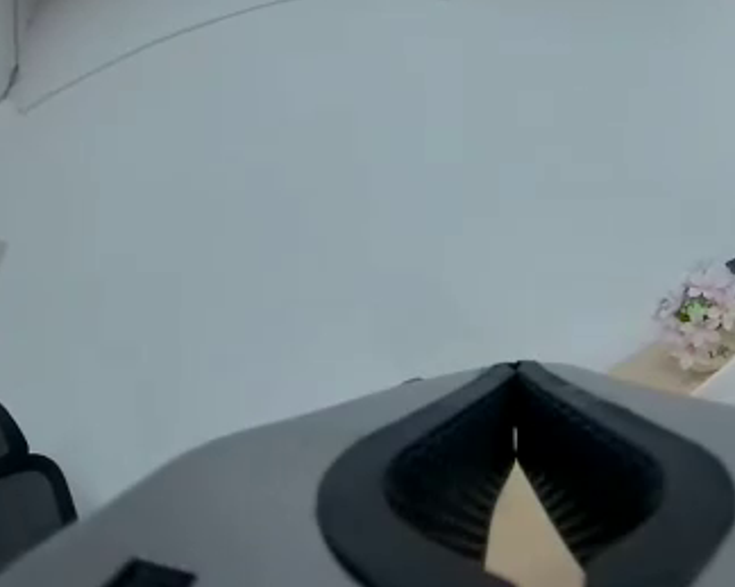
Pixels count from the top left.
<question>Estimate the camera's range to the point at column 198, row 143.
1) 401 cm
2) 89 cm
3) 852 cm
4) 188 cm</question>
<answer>2)</answer>
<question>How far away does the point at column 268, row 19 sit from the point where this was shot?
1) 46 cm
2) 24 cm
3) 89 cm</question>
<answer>3)</answer>
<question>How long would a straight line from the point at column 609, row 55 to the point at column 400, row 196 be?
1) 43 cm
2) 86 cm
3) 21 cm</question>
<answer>2)</answer>
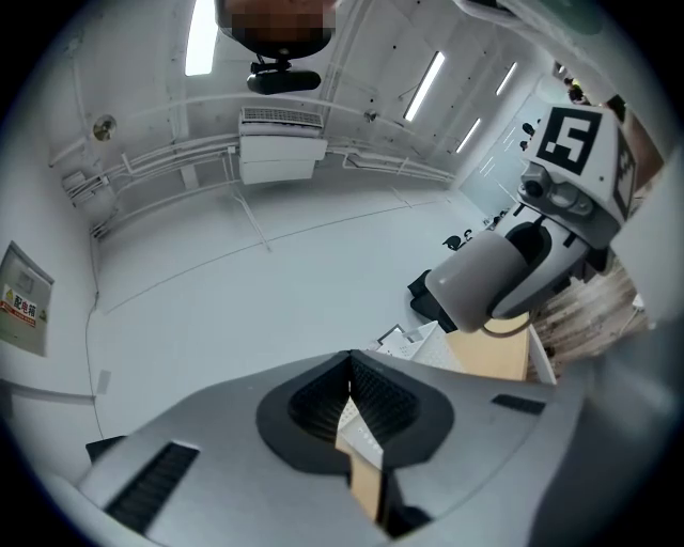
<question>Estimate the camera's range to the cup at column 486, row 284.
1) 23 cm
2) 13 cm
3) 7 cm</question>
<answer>2)</answer>
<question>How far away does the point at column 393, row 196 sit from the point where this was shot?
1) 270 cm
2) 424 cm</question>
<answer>1)</answer>
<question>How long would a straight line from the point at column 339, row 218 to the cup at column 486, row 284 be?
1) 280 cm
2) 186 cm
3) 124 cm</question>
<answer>2)</answer>
